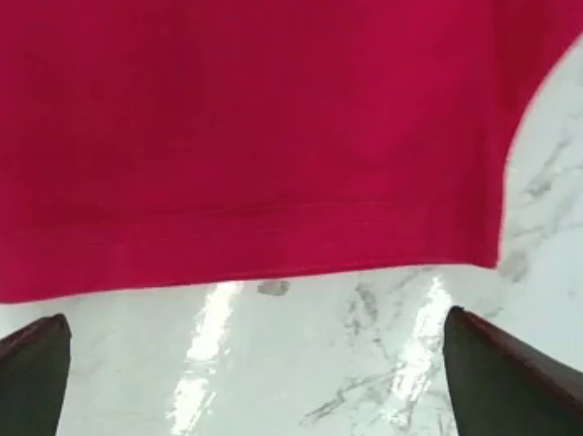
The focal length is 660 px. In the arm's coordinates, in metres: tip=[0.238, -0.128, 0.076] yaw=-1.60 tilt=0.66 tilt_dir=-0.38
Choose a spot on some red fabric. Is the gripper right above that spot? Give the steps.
Red fabric: pixel (263, 59)
Spot straight below the gripper: (201, 257)
Error right in the picture ≈ 0.020 m
Error up in the picture ≈ 0.062 m
Picture right, in the arm's axes = (cos(yaw), sin(yaw)) = (cos(-1.60), sin(-1.60)) = (-0.029, -1.000)
Picture up, in the arm's axes = (-sin(yaw), cos(yaw)) = (1.000, -0.029)
Move = error right × picture right + error up × picture up = 0.020 × (-0.029, -1.000) + 0.062 × (1.000, -0.029) = (0.061, -0.022) m
New position = tip + move = (0.238, -0.128) + (0.061, -0.022) = (0.299, -0.150) m
Distance to move = √(0.061² + (-0.022)²) = 0.065 m
Lined up (within 0.02 m)? 0.065 ≥ 0.02, so no
